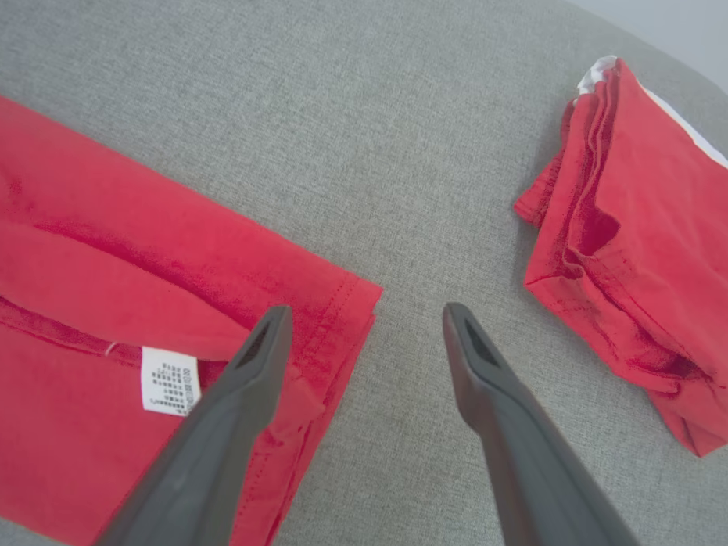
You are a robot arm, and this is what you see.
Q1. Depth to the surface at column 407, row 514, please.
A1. 6.2 inches

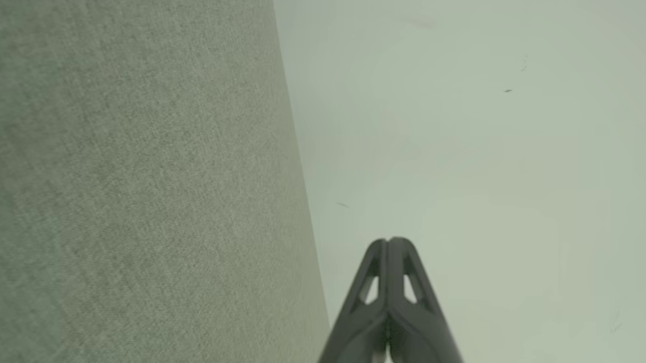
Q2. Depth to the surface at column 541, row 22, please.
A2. 17.0 inches

